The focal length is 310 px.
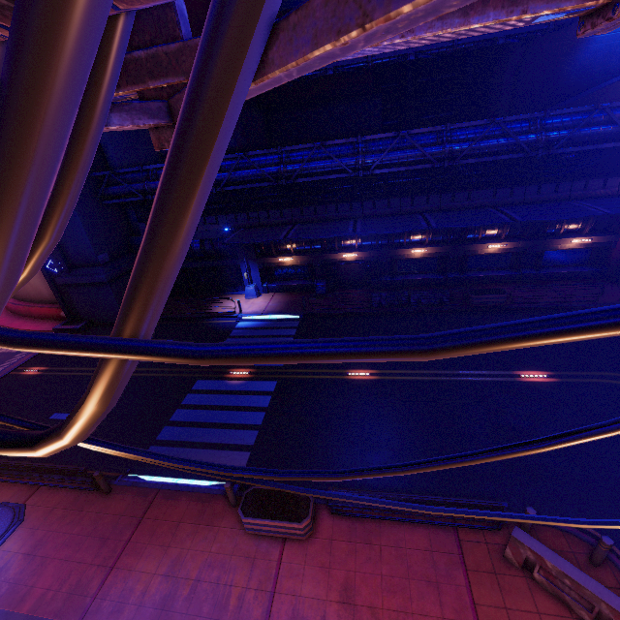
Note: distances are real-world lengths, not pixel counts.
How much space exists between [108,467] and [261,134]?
27.6 m

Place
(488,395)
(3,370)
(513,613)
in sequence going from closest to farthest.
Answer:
(513,613) < (488,395) < (3,370)

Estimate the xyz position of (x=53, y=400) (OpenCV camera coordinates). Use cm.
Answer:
(-1401, 495, 1695)

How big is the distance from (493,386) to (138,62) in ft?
53.2

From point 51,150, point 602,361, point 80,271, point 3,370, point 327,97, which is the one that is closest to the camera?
point 51,150

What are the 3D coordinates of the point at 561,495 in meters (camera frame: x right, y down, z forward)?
(7.87, 5.81, 9.71)

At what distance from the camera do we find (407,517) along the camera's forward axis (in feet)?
31.1

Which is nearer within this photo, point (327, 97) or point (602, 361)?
point (602, 361)

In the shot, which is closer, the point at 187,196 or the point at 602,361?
the point at 187,196

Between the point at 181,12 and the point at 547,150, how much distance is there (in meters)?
22.3

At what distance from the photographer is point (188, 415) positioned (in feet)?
48.4

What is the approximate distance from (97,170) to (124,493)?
22520 millimetres

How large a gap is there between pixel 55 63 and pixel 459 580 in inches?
452

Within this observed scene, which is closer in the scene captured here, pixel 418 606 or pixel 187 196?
pixel 187 196

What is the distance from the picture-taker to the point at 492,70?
27.5m

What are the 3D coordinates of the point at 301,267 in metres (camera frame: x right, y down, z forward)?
(-0.68, -3.46, 25.48)

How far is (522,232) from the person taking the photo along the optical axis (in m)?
21.2

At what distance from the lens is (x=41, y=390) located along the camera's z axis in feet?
58.7

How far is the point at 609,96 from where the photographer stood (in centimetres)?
1998

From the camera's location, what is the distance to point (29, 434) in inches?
97.5

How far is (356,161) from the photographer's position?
19188 mm

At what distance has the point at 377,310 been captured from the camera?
21.3 meters

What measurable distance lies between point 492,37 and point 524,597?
84.5 feet
